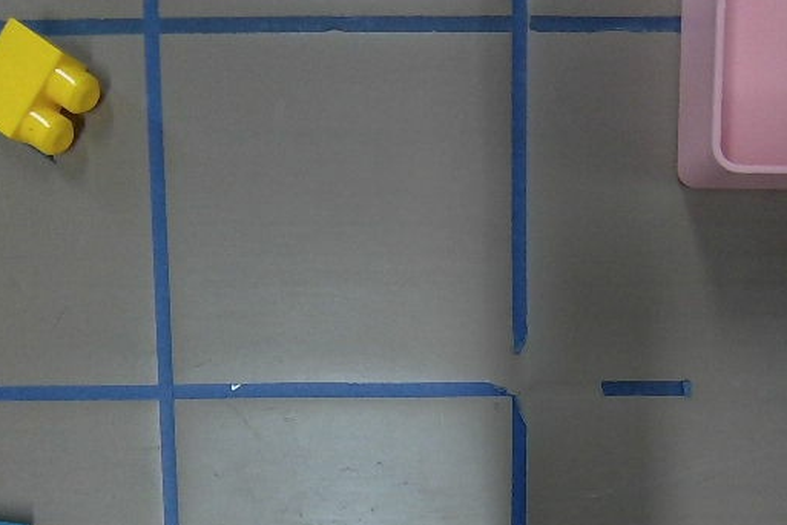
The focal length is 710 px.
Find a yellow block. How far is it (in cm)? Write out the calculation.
Pixel: (40, 88)
Endpoints: (5, 135), (60, 50)
Apparent size = sqrt((60 - 5)**2 + (135 - 50)**2) = 101 px
Actual size ~ 6.3 cm
Depth = focal length * actual size / apparent size = 710 * 6.3 / 101 = 44.3 cm
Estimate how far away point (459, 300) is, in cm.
47.9
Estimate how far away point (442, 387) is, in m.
0.484
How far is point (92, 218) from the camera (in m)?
0.474
